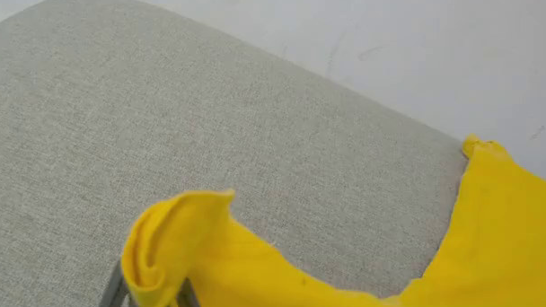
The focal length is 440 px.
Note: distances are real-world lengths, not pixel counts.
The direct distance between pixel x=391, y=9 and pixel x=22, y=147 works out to 0.463 metres.
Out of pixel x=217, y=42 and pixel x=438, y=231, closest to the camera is pixel x=438, y=231.
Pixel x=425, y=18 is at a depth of 0.568 metres.
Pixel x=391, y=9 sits 0.566 metres from the camera.
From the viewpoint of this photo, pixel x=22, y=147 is 0.219 metres away.
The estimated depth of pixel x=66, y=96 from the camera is 0.267 metres.
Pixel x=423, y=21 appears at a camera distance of 0.569 metres.
